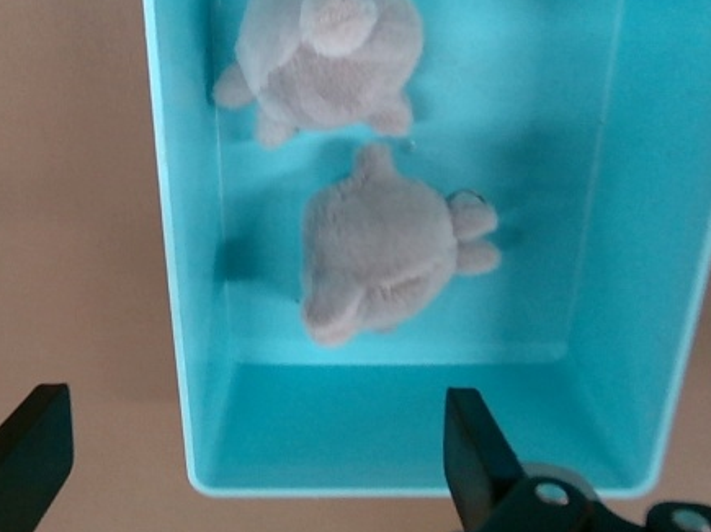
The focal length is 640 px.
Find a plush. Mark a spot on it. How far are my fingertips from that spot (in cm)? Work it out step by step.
Where the fingertips would meet: at (257, 424), depth ~ 16.4 cm
Plush: at (330, 38), depth ~ 24.9 cm
Forward = object depth - fingertip depth = 24.9 - 16.4 = 8.5 cm
Right of the fingertips ~ 2.3 cm
Down from the fingertips ~ -12.0 cm
Distance = sqrt(forward**2 + right**2 + down**2) = sqrt(8.5**2 + 2.3**2 + (-12.0)**2) = 14.9 cm
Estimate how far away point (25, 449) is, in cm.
12.6
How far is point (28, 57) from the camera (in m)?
0.351
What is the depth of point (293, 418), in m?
0.378
